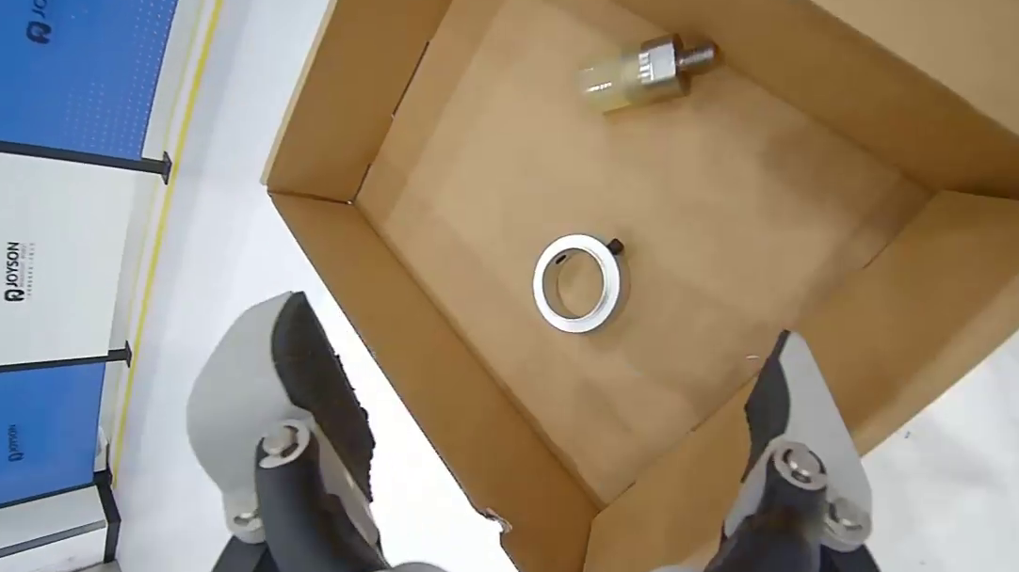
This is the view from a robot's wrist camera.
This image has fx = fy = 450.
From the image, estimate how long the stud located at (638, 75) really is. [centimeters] 6.4 centimeters
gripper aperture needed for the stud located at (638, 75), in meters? 0.025 meters
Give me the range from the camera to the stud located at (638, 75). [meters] 0.197 meters
